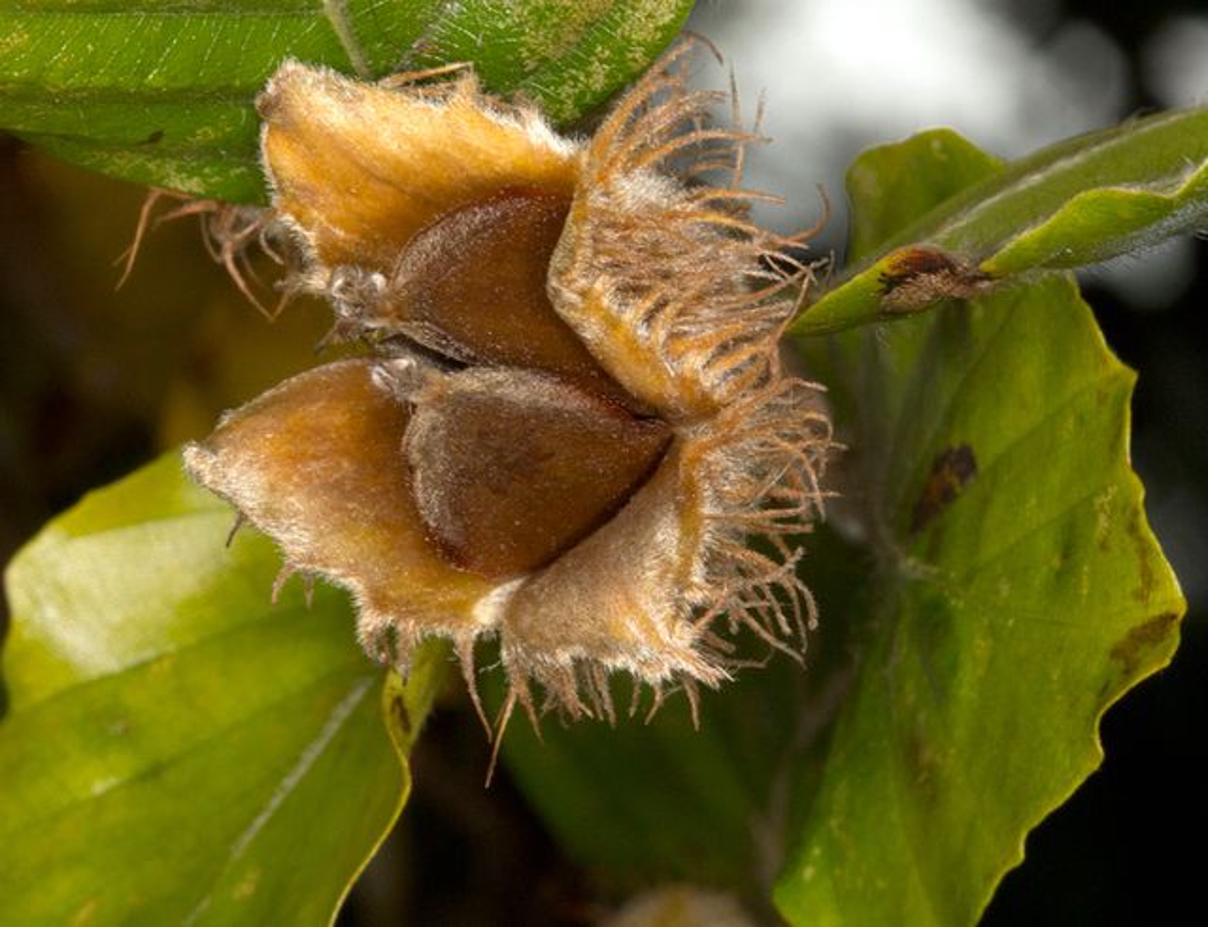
From the image, the width of the triangular brown nut at <521, 465> is estimated at 0.9 centimeters.
A gripper closing on the beech nutshell at <531, 386> needs an opening of about 2.8 centimeters.
